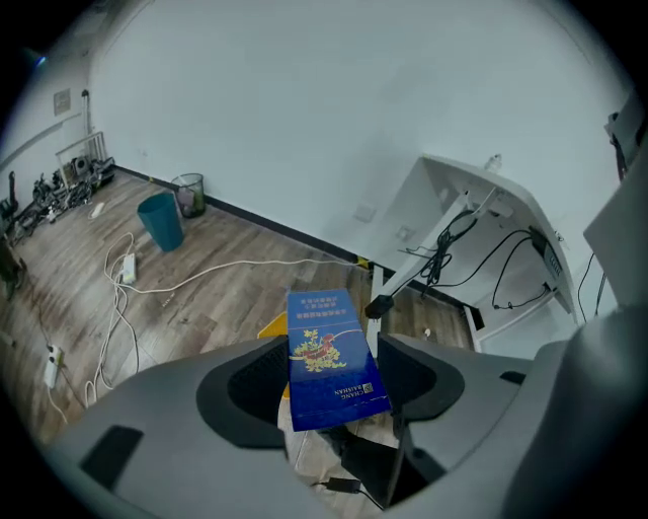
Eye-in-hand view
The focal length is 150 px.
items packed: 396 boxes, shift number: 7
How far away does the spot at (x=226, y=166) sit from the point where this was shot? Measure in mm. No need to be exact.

822

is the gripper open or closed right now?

it's closed around a blue box.

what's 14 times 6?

it's 84

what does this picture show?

a gripper holding a blue box with a gold and red design above a wood-look floor, with white walls, cables and bins around.

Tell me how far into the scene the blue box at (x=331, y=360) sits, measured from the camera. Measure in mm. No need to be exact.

87

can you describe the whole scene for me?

a grey gripper is holding a blue box with chinese text and a flower design in a white-walled room with a wood-look floor. there are two bins by the wall, white power strips with cables on the floor, and a pile of dark equipment in the far corner. on the right, a tipped-over white table has black cables hanging from it.

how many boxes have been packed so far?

396 boxes

